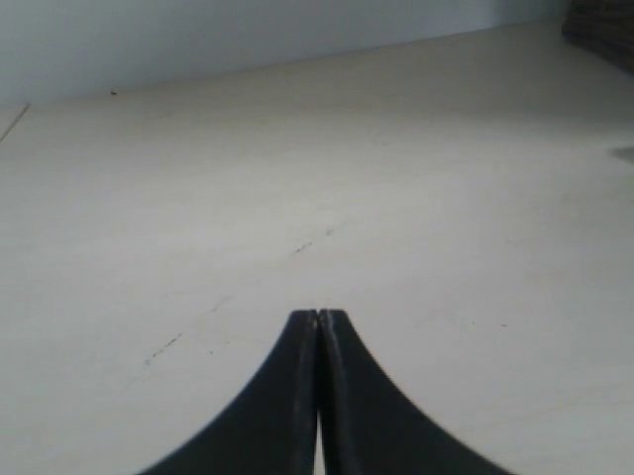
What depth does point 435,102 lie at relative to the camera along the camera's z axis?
53.6cm

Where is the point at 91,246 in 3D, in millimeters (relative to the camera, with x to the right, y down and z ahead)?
(-186, 26, 408)

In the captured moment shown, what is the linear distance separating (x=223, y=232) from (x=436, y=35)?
455 millimetres

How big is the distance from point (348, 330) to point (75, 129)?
1.904 feet

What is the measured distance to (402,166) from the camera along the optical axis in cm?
44.7

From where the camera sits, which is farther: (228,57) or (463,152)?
(228,57)

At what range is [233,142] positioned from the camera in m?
0.519

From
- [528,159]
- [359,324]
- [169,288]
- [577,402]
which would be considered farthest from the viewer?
[528,159]

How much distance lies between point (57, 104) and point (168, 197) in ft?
1.023

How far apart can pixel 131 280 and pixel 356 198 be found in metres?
0.191

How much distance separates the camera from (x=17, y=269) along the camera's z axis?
396 mm

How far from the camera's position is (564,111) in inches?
19.24

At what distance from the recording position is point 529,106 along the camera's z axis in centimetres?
50.5

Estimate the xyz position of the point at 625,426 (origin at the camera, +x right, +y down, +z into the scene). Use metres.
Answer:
(0.154, 0.105, 0.244)

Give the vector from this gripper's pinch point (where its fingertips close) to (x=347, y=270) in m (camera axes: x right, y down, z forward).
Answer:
(0.021, 0.008, 0.231)

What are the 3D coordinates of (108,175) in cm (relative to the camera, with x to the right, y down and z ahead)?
(-20.8, -4.0, 49.4)

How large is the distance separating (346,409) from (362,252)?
291 millimetres

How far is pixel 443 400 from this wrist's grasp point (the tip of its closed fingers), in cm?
17.5

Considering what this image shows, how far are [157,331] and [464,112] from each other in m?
0.369

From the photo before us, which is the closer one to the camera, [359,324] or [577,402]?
[577,402]

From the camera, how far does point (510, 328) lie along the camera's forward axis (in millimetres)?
297

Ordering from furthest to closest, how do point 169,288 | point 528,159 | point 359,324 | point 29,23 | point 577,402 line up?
point 29,23
point 528,159
point 169,288
point 359,324
point 577,402

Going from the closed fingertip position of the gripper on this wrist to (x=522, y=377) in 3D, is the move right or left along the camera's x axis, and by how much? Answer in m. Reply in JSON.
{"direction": "right", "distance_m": 0.112}

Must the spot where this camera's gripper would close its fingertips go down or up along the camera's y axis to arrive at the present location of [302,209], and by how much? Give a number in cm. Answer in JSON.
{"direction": "up", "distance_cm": 3.7}

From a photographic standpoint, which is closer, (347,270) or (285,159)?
(347,270)

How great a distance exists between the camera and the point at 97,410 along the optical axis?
0.287 meters

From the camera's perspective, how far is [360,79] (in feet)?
1.984
